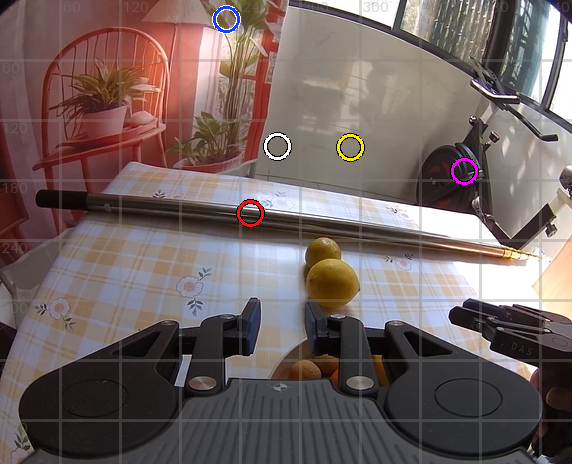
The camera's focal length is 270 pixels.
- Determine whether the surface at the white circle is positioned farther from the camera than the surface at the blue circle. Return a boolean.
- true
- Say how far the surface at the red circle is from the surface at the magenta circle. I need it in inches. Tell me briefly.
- About 47.3 in.
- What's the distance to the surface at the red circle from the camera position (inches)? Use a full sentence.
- The camera is 15.1 in from the surface at the red circle.
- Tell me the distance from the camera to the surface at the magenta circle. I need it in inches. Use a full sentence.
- The camera is 41.6 in from the surface at the magenta circle.
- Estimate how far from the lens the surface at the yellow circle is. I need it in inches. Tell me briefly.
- Approximately 56.7 in.
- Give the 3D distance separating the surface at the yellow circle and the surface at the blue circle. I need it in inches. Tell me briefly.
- About 39.3 in.
